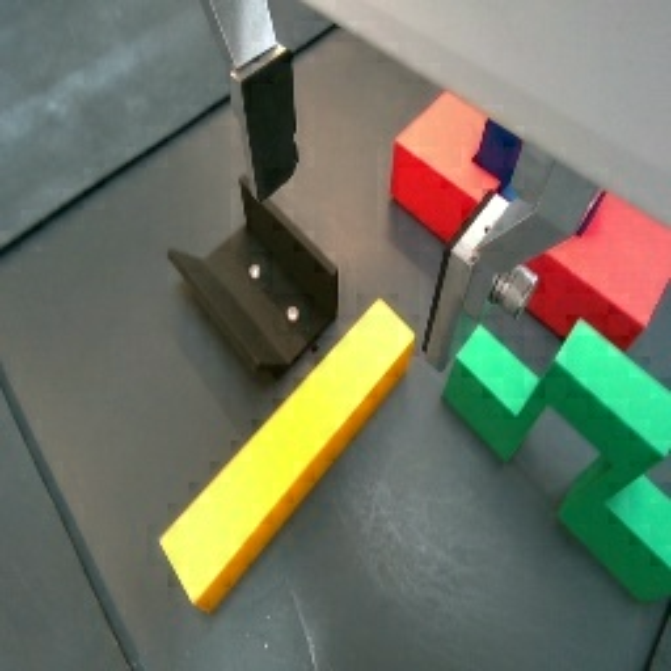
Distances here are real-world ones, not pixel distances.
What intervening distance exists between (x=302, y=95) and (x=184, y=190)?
0.581ft

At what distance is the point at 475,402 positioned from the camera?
0.974ft

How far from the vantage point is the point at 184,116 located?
47.1cm

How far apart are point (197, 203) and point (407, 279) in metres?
0.223

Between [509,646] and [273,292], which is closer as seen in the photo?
[509,646]

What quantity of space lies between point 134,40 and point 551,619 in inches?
21.61

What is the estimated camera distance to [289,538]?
28.2 centimetres

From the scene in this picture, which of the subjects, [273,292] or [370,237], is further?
[370,237]

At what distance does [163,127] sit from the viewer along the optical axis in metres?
0.459

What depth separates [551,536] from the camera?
0.923 feet

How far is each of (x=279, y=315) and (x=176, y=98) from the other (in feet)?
0.844

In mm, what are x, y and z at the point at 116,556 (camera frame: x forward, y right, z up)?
(277, -145, -114)

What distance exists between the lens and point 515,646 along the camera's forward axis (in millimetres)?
253

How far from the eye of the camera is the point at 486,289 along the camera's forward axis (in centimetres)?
11.5

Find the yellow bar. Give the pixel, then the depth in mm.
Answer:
(294, 446), 272 mm

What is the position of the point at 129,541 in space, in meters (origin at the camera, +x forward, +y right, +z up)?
(0.282, -0.138, -0.107)

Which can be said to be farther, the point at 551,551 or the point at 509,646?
the point at 551,551

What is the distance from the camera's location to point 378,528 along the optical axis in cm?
28.5
